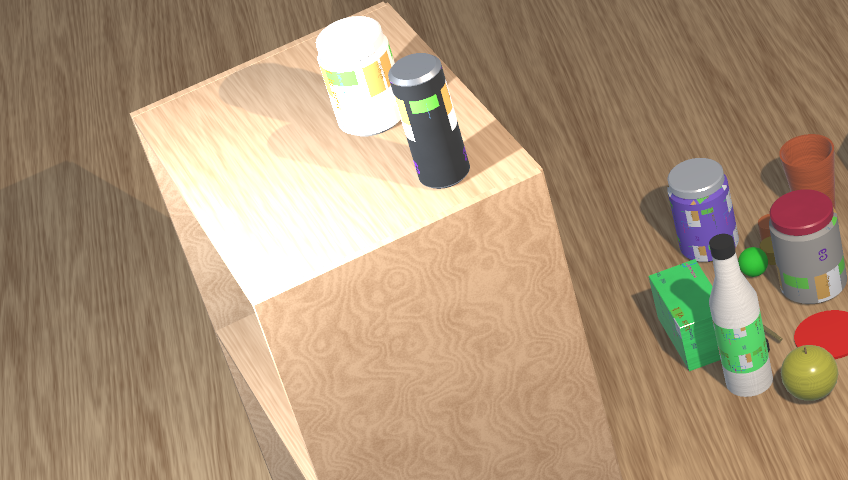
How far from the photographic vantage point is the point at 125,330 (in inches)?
128.69

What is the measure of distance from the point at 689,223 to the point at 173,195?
2.624ft

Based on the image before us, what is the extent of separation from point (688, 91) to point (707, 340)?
62.1cm

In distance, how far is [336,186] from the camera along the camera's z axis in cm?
229.2

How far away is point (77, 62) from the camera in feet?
12.801

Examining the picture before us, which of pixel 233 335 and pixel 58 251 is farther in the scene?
pixel 58 251

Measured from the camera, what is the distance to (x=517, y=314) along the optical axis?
7.563ft

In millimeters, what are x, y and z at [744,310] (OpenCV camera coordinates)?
(394, 87, 2767)

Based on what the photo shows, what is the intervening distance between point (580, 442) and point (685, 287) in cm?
54.8

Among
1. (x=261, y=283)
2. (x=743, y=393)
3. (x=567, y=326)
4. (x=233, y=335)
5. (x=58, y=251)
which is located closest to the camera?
(x=261, y=283)

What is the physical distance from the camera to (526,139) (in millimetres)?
3403

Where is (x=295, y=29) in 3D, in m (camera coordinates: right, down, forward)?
(-0.218, -0.357, 3.815)

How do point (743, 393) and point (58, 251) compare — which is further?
point (58, 251)

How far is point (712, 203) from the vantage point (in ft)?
9.880

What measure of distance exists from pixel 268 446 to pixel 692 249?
0.666 metres

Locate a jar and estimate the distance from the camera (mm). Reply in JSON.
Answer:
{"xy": [700, 206], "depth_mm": 3010}

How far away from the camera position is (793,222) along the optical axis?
113.74 inches

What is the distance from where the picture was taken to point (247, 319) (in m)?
2.679
